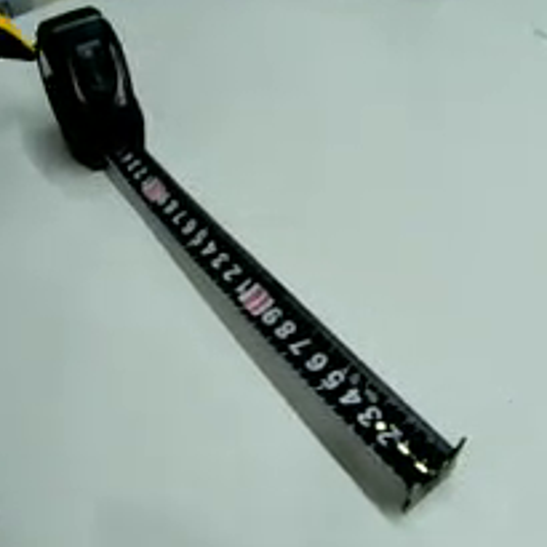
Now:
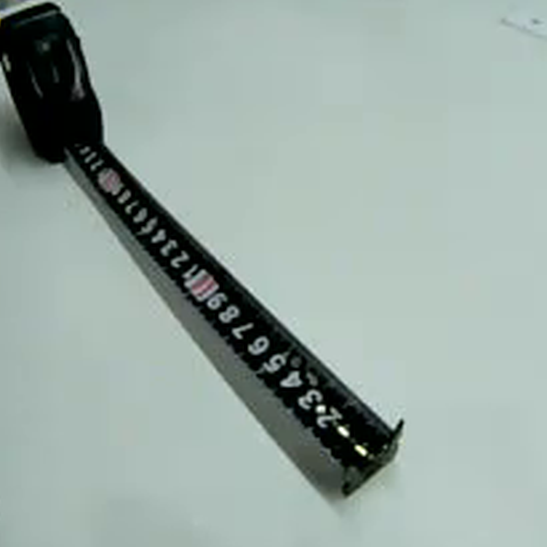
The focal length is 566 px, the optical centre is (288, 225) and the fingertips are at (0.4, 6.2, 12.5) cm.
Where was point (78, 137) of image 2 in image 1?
[120, 144]
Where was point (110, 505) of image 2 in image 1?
[129, 510]
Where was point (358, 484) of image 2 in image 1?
[418, 500]
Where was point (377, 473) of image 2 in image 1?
[435, 489]
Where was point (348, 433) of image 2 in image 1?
[408, 450]
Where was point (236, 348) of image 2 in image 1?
[294, 364]
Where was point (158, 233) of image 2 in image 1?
[208, 245]
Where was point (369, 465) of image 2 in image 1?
[429, 482]
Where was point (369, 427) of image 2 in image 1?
[429, 444]
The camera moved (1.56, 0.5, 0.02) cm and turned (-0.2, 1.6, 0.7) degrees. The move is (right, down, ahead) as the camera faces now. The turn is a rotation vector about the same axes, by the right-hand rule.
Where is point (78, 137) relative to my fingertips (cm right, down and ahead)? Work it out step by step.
Same point in image 1: (120, 144)
Lens distortion: too large to triangulate
Depth by eye ≈ 31.3 cm
Right of the camera ≈ -12.3 cm
Down from the camera ≈ -5.2 cm
From the fingertips = (right, down, depth) - fingertips = (-12.3, -5.2, 31.3) - (0.4, 6.2, 12.5) = (-12.7, -11.4, 18.8) cm
Between the fingers? no
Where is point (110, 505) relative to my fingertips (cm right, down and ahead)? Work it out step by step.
Same point in image 1: (129, 510)
Lens distortion: too large to triangulate
Depth by eye ≈ 16.8 cm
Right of the camera ≈ -6.0 cm
Down from the camera ≈ 9.5 cm
From the fingertips = (right, down, depth) - fingertips = (-6.0, 9.5, 16.8) - (0.4, 6.2, 12.5) = (-6.4, 3.3, 4.3) cm
Between the fingers? no
